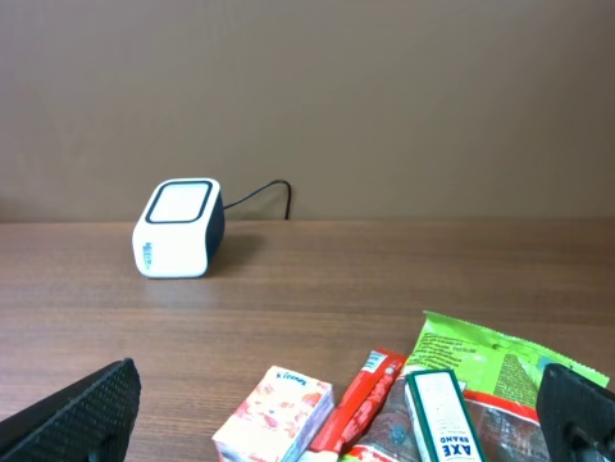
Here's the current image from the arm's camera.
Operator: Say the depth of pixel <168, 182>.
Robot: 56.9 cm
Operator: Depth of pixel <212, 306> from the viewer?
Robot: 45.6 cm
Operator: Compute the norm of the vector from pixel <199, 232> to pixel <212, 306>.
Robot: 9.0 cm
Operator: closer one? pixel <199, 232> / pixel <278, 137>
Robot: Pixel <199, 232>
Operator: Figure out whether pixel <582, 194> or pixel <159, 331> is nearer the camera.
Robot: Pixel <159, 331>
